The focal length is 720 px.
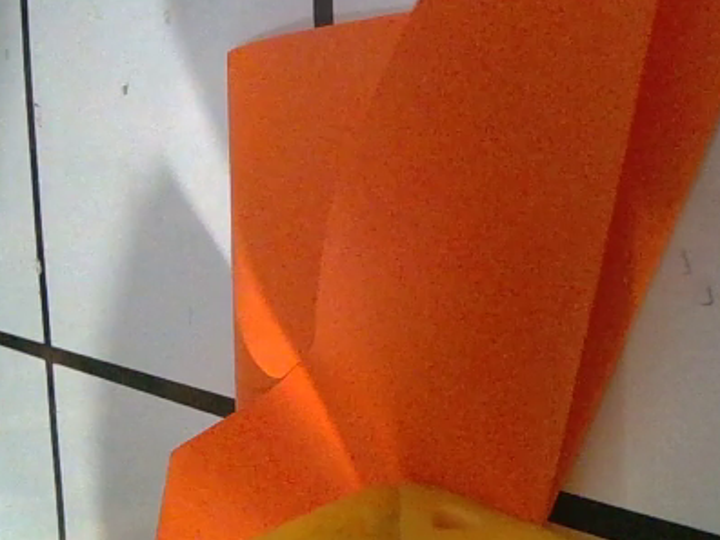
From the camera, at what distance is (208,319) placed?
0.411ft

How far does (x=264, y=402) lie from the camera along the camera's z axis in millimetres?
111

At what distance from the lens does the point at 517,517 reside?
8.0cm

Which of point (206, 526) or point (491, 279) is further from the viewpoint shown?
point (206, 526)

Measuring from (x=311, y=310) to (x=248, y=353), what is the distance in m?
0.019

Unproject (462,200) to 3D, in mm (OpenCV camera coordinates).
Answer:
(11, -8, 78)

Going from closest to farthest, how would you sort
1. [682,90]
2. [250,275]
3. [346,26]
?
[682,90], [346,26], [250,275]

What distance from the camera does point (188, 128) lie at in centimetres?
12.4

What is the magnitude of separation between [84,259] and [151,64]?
0.158ft

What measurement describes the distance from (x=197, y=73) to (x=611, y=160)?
0.253ft

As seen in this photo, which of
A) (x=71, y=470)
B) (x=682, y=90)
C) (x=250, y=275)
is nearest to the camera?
(x=682, y=90)

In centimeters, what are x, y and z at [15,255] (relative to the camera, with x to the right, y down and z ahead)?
(-8.7, -0.4, 18.2)

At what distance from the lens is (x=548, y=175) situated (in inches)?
2.81

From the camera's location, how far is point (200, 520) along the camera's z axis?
126mm

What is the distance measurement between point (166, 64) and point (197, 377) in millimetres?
56

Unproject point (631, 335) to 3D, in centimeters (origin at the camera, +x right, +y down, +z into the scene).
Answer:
(2.8, 0.7, 7.2)

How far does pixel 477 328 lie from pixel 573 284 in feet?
0.040

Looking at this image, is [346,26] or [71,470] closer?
[346,26]

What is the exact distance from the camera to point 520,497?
0.079 metres

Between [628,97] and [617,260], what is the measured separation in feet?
0.053

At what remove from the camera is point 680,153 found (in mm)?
66

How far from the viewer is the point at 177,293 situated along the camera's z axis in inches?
5.17
